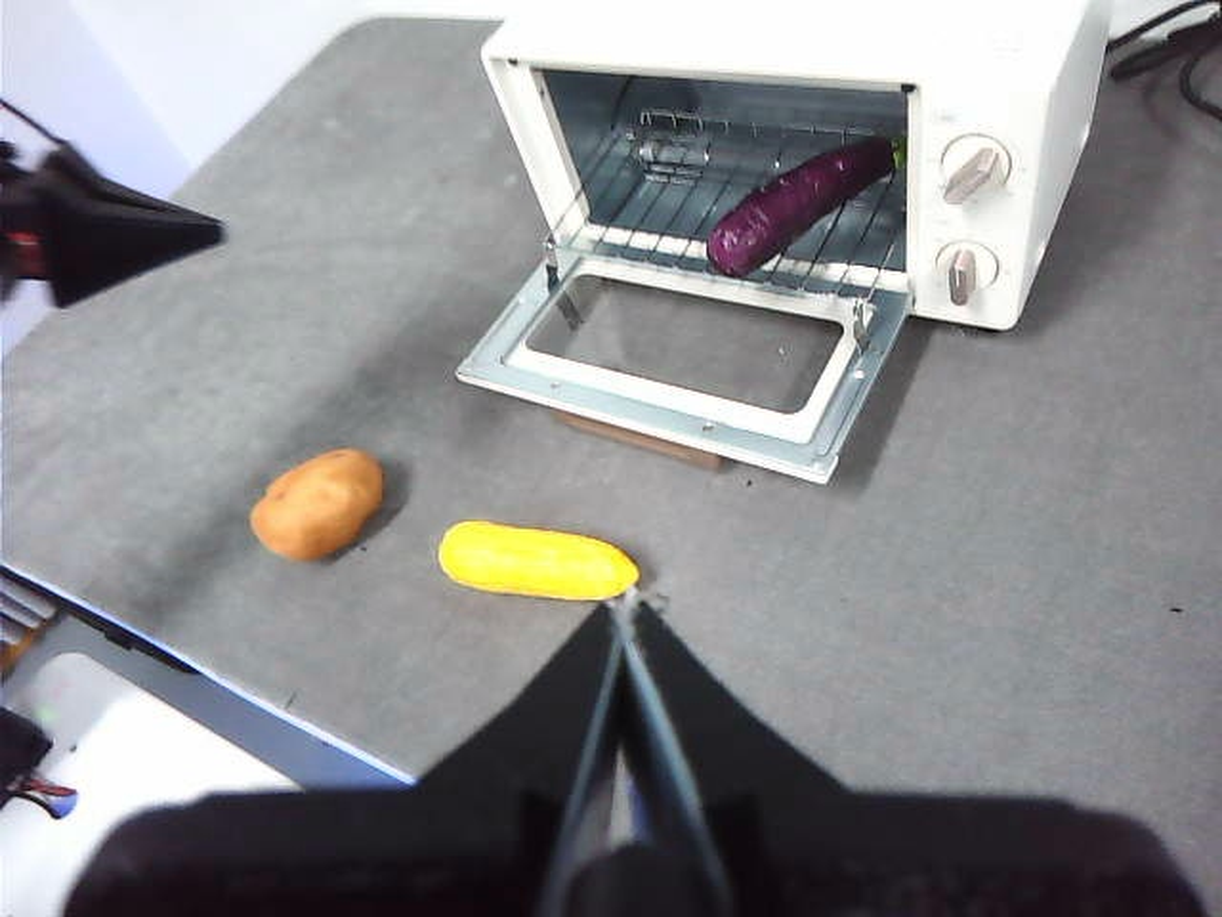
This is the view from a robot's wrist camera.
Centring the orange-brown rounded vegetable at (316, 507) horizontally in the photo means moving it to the right.
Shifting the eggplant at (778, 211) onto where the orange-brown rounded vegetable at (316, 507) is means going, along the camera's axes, 30.5 centimetres left, 18.8 centimetres down and 4.5 centimetres forward.
